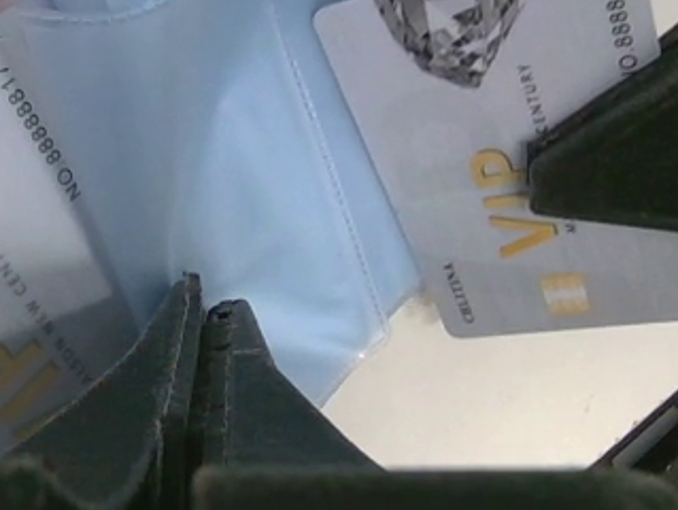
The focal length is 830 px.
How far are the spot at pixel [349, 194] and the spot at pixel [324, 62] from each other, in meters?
0.026 meters
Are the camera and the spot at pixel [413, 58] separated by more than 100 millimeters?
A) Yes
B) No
A
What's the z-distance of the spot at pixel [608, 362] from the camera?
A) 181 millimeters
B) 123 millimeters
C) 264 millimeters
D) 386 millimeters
C
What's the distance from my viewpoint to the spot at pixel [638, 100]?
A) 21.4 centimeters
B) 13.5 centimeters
B
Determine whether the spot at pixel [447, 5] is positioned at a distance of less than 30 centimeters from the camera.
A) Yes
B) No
A
